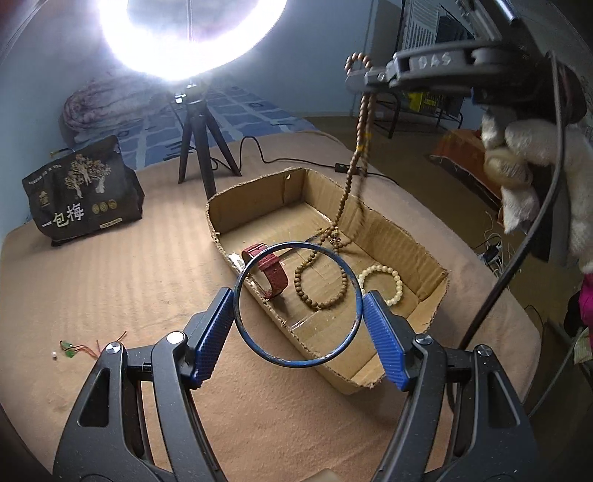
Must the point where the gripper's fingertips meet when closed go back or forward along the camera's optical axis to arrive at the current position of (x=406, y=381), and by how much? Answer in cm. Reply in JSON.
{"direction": "back", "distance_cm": 7.3}

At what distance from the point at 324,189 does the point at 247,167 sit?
200mm

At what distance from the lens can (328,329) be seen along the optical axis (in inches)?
8.68

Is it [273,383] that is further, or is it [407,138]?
[407,138]

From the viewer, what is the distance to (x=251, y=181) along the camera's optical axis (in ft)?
0.96

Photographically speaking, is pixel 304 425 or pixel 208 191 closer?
pixel 304 425

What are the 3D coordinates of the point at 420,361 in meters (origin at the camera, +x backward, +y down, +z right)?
(-0.065, 0.046, 0.044)

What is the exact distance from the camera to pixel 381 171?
1.21 metres

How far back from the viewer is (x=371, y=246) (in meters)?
0.29

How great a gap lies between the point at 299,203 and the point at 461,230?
96.2 centimetres

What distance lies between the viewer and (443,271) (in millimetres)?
213

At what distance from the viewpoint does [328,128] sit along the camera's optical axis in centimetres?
163.4

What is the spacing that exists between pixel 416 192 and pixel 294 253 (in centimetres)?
104.9

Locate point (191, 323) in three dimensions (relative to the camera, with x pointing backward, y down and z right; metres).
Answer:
(-0.082, 0.037, -0.044)

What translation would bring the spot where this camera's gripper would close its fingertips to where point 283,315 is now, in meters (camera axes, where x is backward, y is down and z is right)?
(-0.099, 0.050, -0.015)

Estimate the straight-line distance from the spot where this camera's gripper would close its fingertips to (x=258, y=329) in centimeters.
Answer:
11.7

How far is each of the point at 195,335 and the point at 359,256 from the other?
25.3cm

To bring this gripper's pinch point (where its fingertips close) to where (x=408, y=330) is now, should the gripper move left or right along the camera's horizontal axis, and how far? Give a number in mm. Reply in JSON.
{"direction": "right", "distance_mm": 45}

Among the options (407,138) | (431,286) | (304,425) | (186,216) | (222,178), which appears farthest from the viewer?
(407,138)

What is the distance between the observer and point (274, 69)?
135.3 centimetres

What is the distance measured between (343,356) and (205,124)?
13.86 inches

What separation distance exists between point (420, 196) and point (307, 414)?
1.17 meters

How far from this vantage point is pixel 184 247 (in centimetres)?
28.7

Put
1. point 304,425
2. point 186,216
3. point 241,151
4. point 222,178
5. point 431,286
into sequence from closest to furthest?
point 304,425, point 431,286, point 186,216, point 222,178, point 241,151

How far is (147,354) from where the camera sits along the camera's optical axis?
0.06 meters

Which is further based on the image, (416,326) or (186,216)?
(186,216)

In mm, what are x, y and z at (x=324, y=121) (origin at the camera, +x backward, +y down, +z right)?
(-1754, -950, 228)
